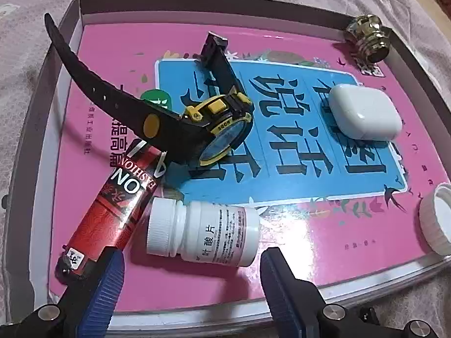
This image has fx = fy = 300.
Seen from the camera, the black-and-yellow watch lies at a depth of 13.0 centimetres.
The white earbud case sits 17.9 centimetres from the camera.
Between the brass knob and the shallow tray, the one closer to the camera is the shallow tray.
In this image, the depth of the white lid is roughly 16.1 centimetres.
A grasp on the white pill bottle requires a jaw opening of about 2.6 centimetres.
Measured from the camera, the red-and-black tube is 13.3 centimetres away.
